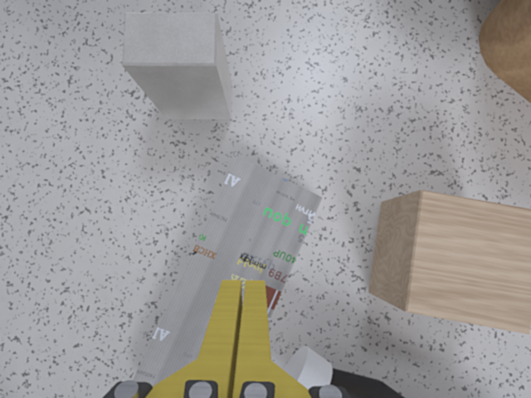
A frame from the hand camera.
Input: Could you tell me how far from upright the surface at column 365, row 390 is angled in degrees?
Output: 27 deg
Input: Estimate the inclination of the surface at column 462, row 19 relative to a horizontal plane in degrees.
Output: 0 deg
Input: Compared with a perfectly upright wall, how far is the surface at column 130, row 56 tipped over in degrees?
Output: 90 deg
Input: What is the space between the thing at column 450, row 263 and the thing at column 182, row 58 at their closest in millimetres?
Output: 93 millimetres
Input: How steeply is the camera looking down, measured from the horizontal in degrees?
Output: 84 deg
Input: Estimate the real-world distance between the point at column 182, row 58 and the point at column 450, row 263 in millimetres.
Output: 130 millimetres
